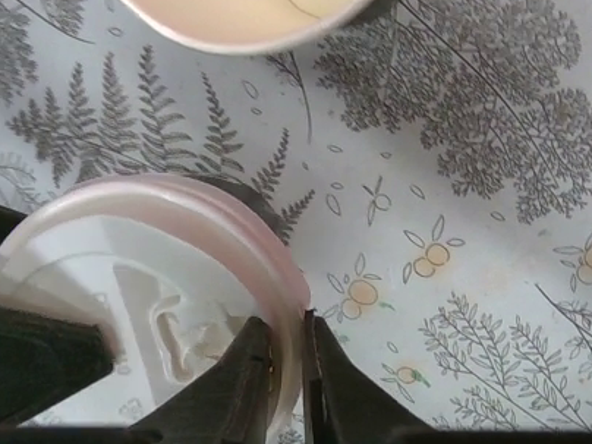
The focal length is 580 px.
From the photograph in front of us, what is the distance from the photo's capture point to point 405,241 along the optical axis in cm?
24.2

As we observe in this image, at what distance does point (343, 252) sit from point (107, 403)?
0.125 meters

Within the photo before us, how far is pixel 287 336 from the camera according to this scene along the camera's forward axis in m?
0.135

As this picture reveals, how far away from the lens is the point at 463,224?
0.766 feet

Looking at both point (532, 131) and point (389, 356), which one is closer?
point (532, 131)

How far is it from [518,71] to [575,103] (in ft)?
0.078

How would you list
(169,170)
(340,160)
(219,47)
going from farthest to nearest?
(169,170) > (340,160) > (219,47)

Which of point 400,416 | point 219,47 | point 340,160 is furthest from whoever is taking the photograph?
point 340,160

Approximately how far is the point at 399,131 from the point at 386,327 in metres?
0.086

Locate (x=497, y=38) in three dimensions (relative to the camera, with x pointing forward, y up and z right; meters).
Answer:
(0.214, 0.067, 0.074)

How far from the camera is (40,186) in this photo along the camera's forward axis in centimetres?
29.0

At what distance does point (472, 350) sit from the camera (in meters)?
0.245

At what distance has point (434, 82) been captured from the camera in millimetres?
224

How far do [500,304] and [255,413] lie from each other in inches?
6.61

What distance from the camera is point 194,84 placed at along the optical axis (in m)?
0.252

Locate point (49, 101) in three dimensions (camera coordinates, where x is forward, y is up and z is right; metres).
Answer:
(0.276, 0.057, -0.118)

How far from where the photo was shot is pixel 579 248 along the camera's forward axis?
0.731 feet

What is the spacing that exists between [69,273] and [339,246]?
13.2cm

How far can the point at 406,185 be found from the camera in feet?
0.776

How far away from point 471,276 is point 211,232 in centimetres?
13.9

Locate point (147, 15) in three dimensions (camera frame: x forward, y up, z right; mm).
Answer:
(134, 47, -34)

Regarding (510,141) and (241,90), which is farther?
(241,90)

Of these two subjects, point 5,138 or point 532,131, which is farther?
point 5,138
